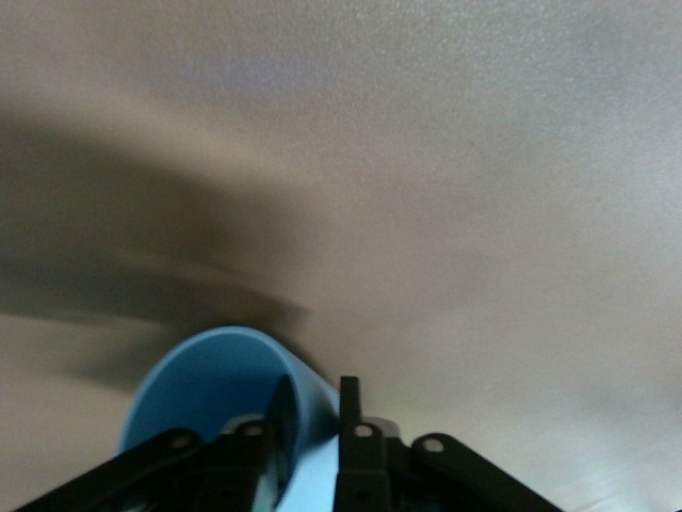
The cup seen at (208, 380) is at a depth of 7 inches.
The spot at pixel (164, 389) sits 6 inches from the camera.
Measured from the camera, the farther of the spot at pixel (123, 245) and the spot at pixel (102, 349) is the spot at pixel (102, 349).
